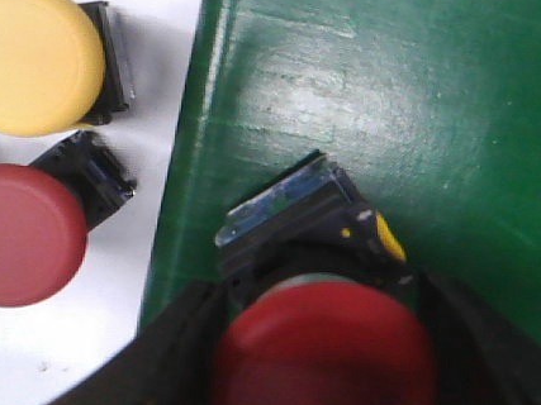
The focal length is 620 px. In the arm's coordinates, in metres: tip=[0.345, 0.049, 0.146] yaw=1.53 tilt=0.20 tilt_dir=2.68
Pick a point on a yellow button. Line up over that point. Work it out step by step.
Yellow button: pixel (22, 55)
Where the gripper would land: (318, 358)
Offset right in the picture ~ -0.070 m
Offset up in the picture ~ 0.053 m
Picture right, in the arm's axes = (cos(yaw), sin(yaw)) = (cos(1.53), sin(1.53)) = (0.041, 0.999)
Picture up, in the arm's axes = (-sin(yaw), cos(yaw)) = (-0.999, 0.041)
Move = offset right * picture right + offset up * picture up = -0.070 * (0.041, 0.999) + 0.053 * (-0.999, 0.041) = (-0.056, -0.068) m
Goal = tip + move = (0.345, 0.049) + (-0.056, -0.068) = (0.289, -0.019) m
Length of the move = sqrt((-0.056)**2 + (-0.068)**2) = 0.088 m
Lined up before the move (within 0.02 m)? 0.088 >= 0.02, so no
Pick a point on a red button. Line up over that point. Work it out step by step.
Red button: pixel (8, 230)
Where the gripper would land: (318, 358)
Offset right in the picture ~ -0.074 m
Offset up in the picture ~ 0.009 m
Picture right, in the arm's axes = (cos(yaw), sin(yaw)) = (cos(1.53), sin(1.53)) = (0.041, 0.999)
Picture up, in the arm's axes = (-sin(yaw), cos(yaw)) = (-0.999, 0.041)
Move = offset right * picture right + offset up * picture up = -0.074 * (0.041, 0.999) + 0.009 * (-0.999, 0.041) = (-0.012, -0.074) m
Goal = tip + move = (0.345, 0.049) + (-0.012, -0.074) = (0.333, -0.025) m
Length of the move = sqrt((-0.012)**2 + (-0.074)**2) = 0.075 m
Lined up before the move (within 0.02 m)? 0.075 >= 0.02, so no
